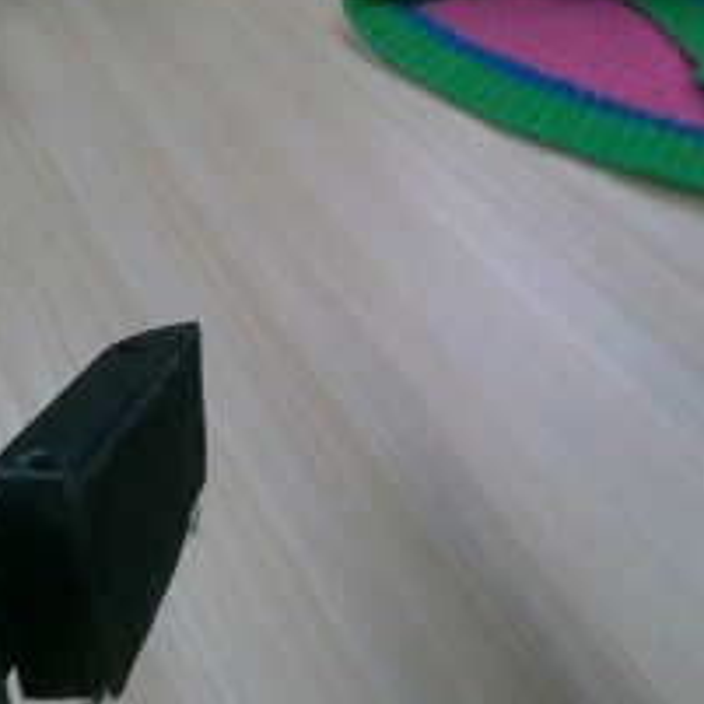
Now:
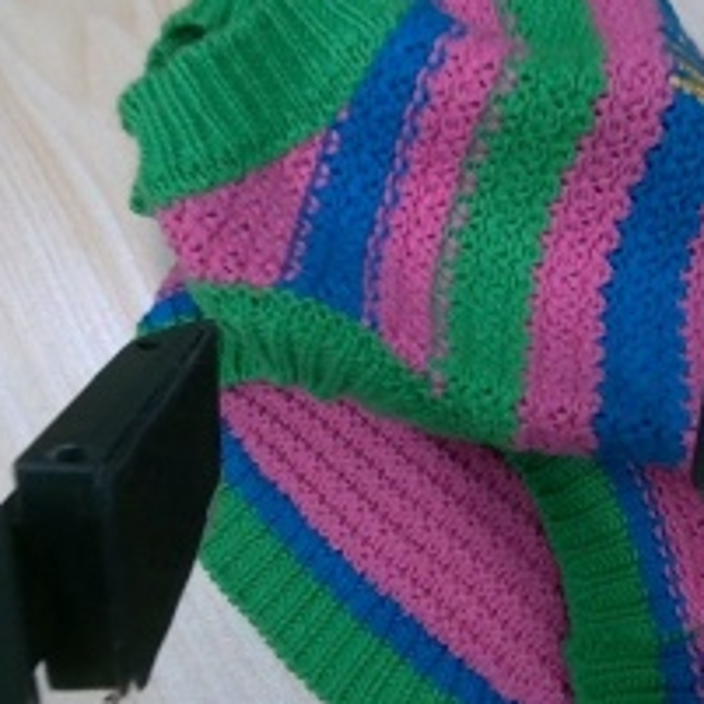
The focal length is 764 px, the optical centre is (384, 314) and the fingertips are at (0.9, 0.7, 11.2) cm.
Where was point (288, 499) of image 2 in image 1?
[485, 46]
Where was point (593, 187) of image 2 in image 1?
out of view
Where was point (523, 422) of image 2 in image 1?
out of view
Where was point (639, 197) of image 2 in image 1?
out of view
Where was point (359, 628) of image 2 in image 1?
[550, 99]
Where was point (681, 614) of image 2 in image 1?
out of view
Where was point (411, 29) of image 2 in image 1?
out of view
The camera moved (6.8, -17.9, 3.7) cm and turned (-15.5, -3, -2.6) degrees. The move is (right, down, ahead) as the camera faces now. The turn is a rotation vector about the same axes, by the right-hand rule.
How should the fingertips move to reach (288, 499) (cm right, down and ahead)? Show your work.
Match in image 1: (485, 46)
Lens distortion: small
With the camera's turn undone = (485, 46) rotated by (15.5, 3, 2.6) degrees = (564, -215)
Shift in y = -215 - 499 = -714 px
Pixels from centre = -215 - 314 = -529 px
Depth = (focal length × move down - pixels from centre × move ahead) / shift = (764 × (-17.9) - (-529) × 3.7) / (-714) = (-13675.6 - (-1957.3)) / (-714) = -11718.3 / (-714) = 16.4 cm
Right of the camera = (x - centre x) × depth / focal length = (288 - 384) × 16.4 / 764 = -2.1 cm
Down from the camera = (y - centre y) × depth / focal length = (499 - 314) × 16.4 / 764 = 4.0 cm
From the fingertips = (right, down, depth) - fingertips = (-2.1, 4.0, 16.4) - (0.9, 0.7, 11.2) = (-3.0, 3.3, 5.2) cm
Between the fingers? no
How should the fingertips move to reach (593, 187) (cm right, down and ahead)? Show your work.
Match in image 1: out of view, so can't triangulate
Depth by eye ≈ 14.0 cm
Right of the camera = (x - centre x) × depth / focal length = (593 - 384) × 14.0 / 764 = 3.8 cm
Down from the camera = (y - centre y) × depth / focal length = (187 - 314) × 14.0 / 764 = -2.3 cm
From the fingertips = (right, down, depth) - fingertips = (3.8, -2.3, 14.0) - (0.9, 0.7, 11.2) = (2.9, -3.0, 2.8) cm
Between the fingers? no
